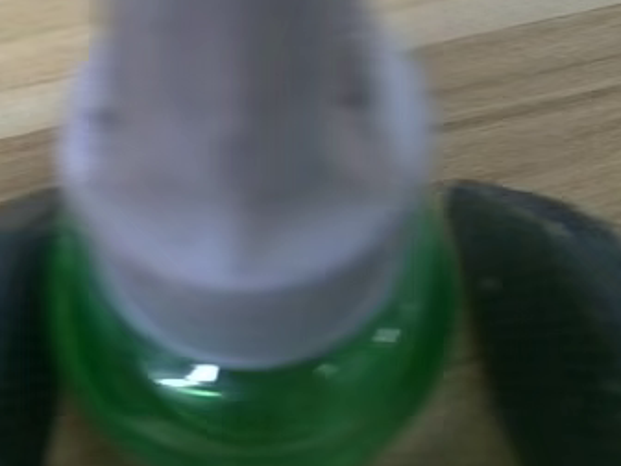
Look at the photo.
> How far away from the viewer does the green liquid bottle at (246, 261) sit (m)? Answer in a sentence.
The picture puts the green liquid bottle at (246, 261) at a depth of 0.062 meters.
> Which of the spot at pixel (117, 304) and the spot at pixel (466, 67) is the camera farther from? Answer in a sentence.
In this photo, of the spot at pixel (117, 304) and the spot at pixel (466, 67), the more distant one is the spot at pixel (466, 67).
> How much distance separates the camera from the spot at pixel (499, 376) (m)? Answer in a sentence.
In this image, the depth of the spot at pixel (499, 376) is roughly 0.082 meters.
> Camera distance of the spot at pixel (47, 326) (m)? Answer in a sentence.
The spot at pixel (47, 326) lies at roughly 0.073 meters from the camera.
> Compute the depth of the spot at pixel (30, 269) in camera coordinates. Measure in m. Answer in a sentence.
The estimated depth of the spot at pixel (30, 269) from the camera is 0.070 meters.
